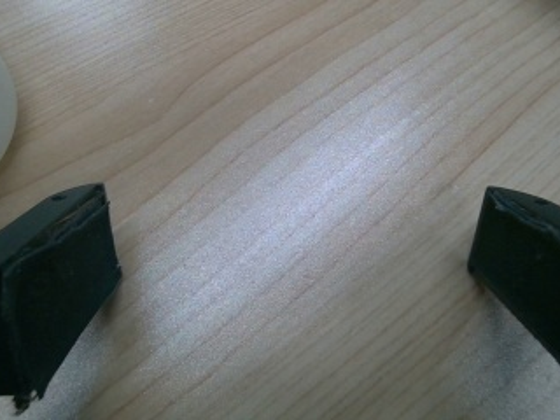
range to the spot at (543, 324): 7.1 cm
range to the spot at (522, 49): 13.0 cm
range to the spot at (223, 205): 10.2 cm
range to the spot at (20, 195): 10.0 cm
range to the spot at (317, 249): 9.8 cm
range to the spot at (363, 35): 12.9 cm
